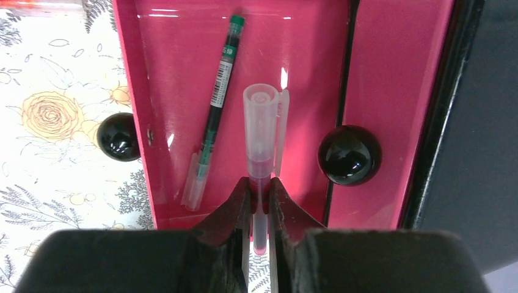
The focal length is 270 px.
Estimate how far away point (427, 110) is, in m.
0.11
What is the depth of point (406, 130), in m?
0.11
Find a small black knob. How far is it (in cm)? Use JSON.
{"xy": [117, 140], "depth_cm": 15.6}
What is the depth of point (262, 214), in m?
0.14
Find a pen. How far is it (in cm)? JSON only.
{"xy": [200, 160], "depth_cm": 19.0}
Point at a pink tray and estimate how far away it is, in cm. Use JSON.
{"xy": [171, 30], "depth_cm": 16.3}
